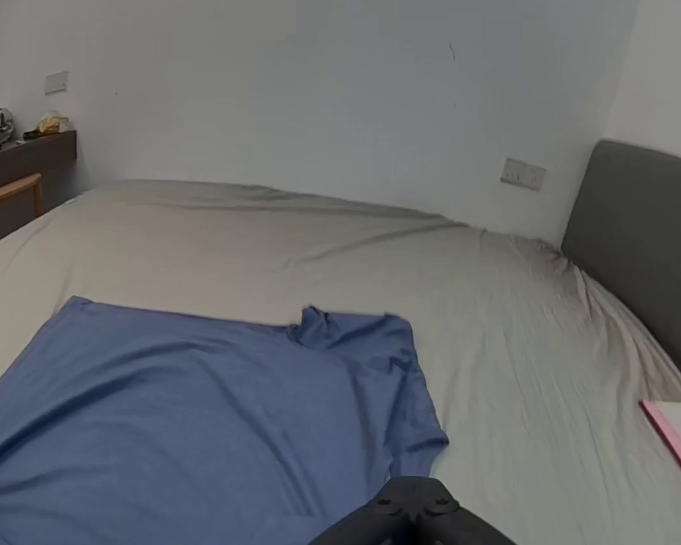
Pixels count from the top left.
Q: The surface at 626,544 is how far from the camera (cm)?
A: around 24.9 cm
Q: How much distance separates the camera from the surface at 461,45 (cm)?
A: around 113.4 cm
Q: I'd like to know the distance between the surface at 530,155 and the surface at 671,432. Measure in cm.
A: around 114.3 cm
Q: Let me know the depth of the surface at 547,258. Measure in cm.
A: around 118.6 cm
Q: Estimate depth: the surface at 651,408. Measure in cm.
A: around 46.6 cm
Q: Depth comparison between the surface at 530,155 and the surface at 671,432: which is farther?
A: the surface at 530,155
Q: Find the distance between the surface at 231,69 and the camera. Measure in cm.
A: around 127.1 cm
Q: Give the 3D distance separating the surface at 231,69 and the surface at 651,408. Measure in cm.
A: around 165.3 cm
